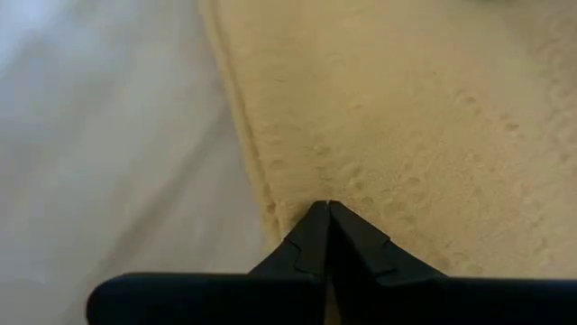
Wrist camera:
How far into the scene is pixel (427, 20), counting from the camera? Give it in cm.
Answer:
15.0 cm
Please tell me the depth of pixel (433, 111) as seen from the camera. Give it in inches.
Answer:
5.3 in
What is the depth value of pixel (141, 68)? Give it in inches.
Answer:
5.8 in
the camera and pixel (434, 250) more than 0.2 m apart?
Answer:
no
